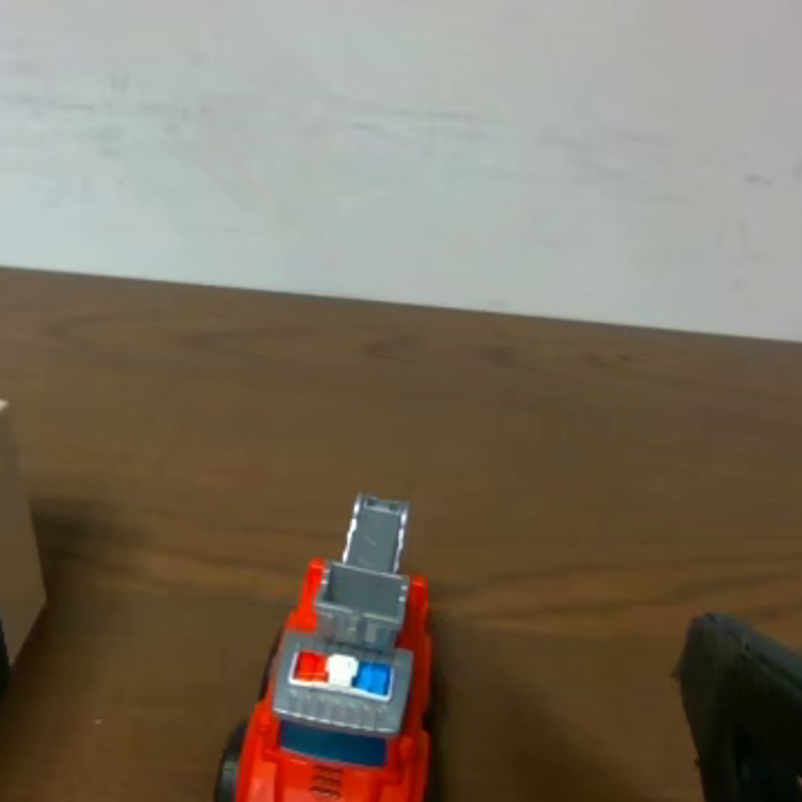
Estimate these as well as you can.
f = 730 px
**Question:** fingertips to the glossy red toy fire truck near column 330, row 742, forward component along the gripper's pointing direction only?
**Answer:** Approx. 7.8cm

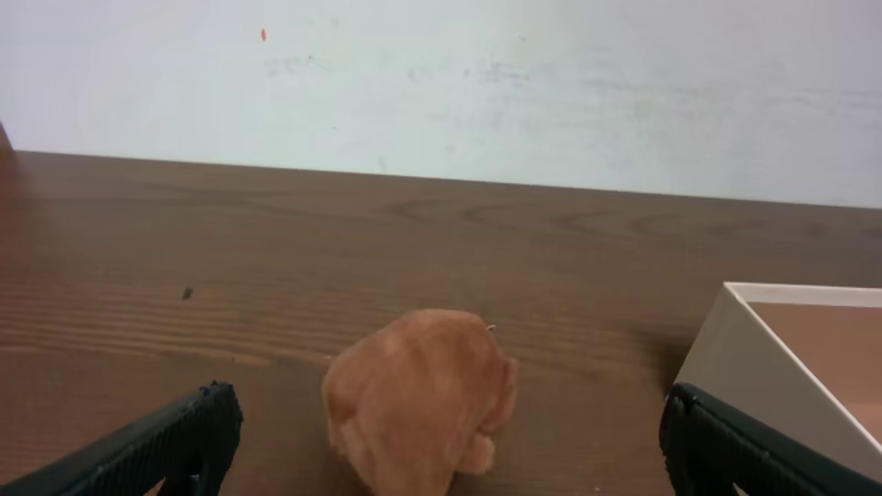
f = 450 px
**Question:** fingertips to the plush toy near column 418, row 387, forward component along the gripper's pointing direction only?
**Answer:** Approx. 9.2cm

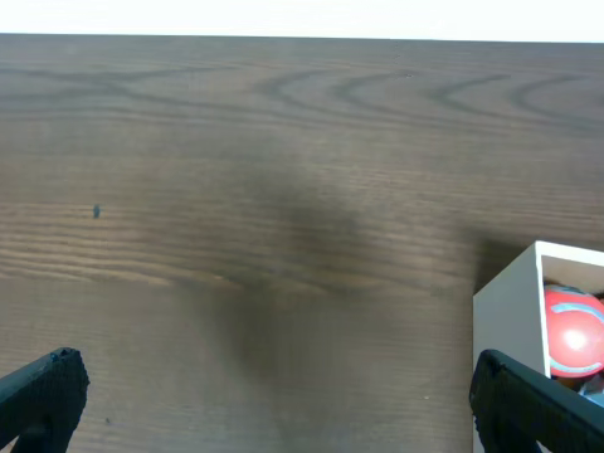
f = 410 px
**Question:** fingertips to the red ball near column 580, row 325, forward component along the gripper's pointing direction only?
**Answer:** Approx. 12.3cm

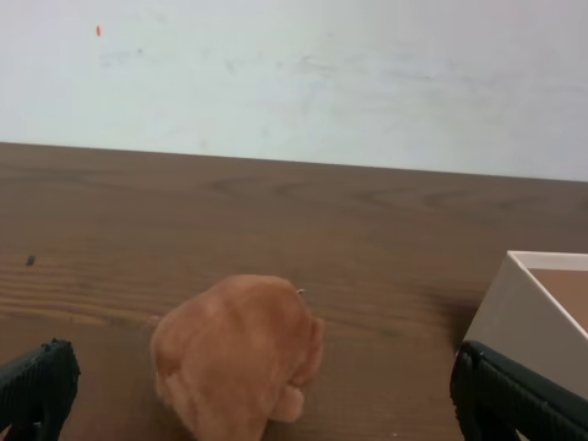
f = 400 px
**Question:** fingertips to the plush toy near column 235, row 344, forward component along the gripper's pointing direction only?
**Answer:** Approx. 9.2cm

